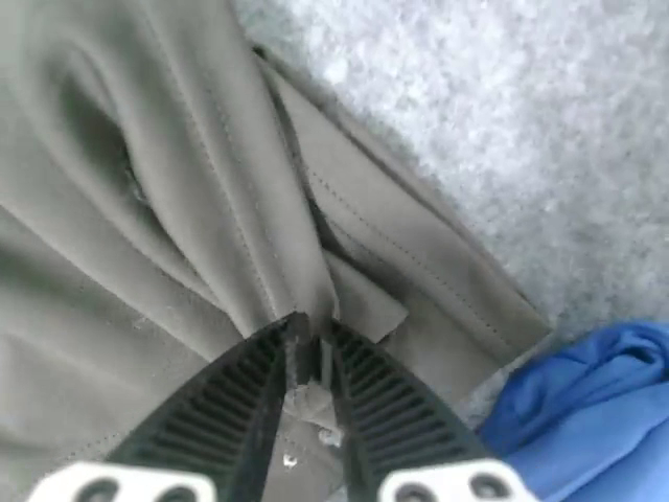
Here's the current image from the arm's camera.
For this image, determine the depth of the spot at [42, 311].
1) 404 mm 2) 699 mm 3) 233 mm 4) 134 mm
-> 4
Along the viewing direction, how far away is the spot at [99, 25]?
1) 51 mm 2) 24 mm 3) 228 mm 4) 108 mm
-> 4
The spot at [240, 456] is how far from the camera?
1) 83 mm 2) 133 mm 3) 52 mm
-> 1
